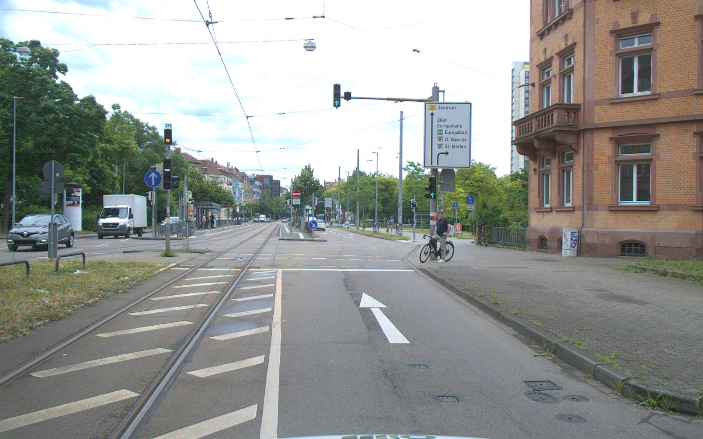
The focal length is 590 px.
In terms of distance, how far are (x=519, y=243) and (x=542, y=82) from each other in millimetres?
7435

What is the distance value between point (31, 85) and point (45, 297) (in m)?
35.7

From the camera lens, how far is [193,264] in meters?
18.1

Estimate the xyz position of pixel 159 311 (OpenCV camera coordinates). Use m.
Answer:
(-3.08, 1.42, 9.20)

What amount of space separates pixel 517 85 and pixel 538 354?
2189cm

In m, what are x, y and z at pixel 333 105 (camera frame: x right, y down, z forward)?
(-0.91, -3.98, 22.26)

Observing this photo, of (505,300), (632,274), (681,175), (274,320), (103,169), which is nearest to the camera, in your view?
(274,320)

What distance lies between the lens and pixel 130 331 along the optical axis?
752 cm

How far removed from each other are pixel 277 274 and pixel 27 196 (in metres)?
40.6

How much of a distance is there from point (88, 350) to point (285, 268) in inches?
417

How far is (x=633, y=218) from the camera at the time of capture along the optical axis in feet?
68.9

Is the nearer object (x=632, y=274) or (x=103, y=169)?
(x=632, y=274)

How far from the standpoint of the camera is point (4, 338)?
692cm

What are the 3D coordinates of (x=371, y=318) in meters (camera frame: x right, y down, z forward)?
(0.22, 1.47, 8.85)

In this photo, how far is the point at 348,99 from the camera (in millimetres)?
22343

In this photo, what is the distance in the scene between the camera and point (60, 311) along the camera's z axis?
8566mm

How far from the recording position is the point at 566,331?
23.4 feet

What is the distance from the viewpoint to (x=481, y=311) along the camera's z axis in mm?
9700

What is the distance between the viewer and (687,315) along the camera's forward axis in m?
8.54

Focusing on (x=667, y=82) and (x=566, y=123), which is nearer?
(x=667, y=82)

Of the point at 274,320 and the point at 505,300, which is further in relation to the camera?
the point at 505,300

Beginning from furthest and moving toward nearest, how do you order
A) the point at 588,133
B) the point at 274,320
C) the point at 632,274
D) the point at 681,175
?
the point at 588,133 → the point at 681,175 → the point at 632,274 → the point at 274,320

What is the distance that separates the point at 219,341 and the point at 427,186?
67.2 m
